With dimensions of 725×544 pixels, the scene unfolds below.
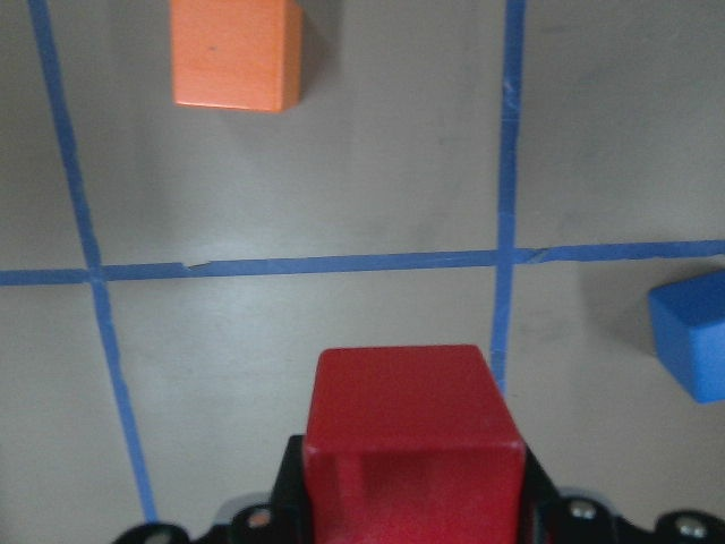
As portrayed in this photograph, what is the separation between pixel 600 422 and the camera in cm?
34.2

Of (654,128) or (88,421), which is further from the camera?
(88,421)

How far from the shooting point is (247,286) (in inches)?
12.50

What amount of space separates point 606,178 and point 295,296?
0.189m

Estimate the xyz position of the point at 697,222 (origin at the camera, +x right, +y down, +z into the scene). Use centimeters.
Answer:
(18.6, -2.8, 29.4)

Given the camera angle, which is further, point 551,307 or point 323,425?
point 551,307

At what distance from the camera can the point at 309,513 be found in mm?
123

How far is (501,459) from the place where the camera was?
0.116 m

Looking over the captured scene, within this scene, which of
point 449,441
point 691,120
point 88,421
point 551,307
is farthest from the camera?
point 88,421

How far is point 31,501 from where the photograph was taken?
15.14 inches

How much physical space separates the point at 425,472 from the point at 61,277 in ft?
0.939

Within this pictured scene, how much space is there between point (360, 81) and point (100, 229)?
17.3 centimetres

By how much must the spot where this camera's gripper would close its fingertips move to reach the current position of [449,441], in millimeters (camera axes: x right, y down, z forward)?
(7, -20, -44)

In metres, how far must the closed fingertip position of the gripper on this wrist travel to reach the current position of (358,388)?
0.038

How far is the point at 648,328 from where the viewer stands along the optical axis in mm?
317

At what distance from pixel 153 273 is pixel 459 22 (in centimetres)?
22.2

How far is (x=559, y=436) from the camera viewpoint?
0.347 meters

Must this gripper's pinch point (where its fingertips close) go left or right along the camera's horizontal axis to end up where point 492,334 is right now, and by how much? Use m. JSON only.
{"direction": "right", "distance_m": 0.066}

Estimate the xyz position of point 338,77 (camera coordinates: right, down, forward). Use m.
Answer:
(-0.014, -0.101, 0.275)

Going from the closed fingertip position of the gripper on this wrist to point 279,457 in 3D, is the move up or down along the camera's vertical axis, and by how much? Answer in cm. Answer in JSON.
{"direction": "down", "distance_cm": 6.9}

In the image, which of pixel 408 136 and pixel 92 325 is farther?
pixel 92 325

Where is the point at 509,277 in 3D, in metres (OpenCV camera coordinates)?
(0.085, 0.003, 0.309)

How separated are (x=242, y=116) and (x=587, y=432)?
290 millimetres

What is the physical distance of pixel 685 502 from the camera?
36.3 centimetres

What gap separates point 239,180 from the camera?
11.63 inches

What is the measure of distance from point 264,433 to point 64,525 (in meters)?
0.181

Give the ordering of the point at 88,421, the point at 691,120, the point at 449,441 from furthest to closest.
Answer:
the point at 88,421 → the point at 691,120 → the point at 449,441
